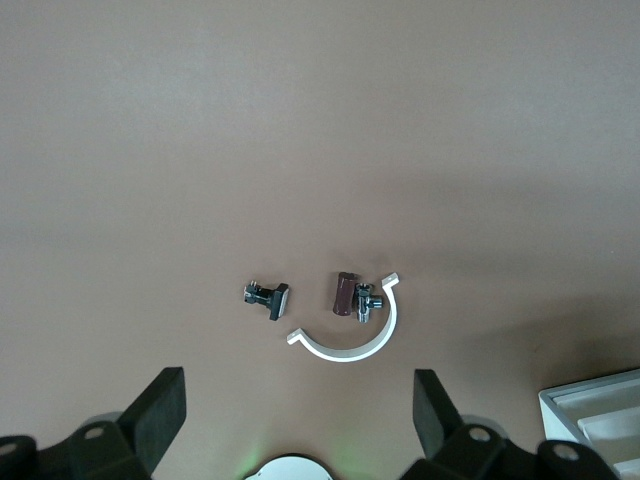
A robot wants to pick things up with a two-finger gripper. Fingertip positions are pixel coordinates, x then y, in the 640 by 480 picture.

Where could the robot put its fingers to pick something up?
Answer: [[346, 318], [358, 268]]

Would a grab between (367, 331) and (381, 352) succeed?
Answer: Yes

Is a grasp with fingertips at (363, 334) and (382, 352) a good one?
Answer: Yes

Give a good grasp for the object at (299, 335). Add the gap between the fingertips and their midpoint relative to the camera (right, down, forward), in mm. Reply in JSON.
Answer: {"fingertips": [[368, 328], [375, 360]], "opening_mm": 59, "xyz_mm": [78, 161, 622]}

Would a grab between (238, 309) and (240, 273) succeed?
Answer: No

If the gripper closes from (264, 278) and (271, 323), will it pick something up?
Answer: Yes

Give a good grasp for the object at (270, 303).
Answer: [[267, 282], [267, 319]]

